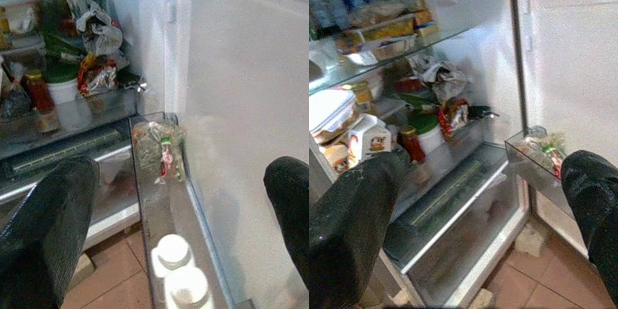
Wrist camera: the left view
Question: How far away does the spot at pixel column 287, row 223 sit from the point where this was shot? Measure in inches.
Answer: Around 3.4 in.

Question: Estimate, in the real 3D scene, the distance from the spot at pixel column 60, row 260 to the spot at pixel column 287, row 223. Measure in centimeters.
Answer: 7.1 cm or so.

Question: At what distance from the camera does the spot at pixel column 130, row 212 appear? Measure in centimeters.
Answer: Around 85.3 cm.

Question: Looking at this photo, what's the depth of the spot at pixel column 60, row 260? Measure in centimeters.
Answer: Depth: 6.9 cm.

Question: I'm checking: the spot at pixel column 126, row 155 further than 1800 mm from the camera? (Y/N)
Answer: N

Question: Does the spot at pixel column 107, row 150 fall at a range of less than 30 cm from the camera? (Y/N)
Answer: N

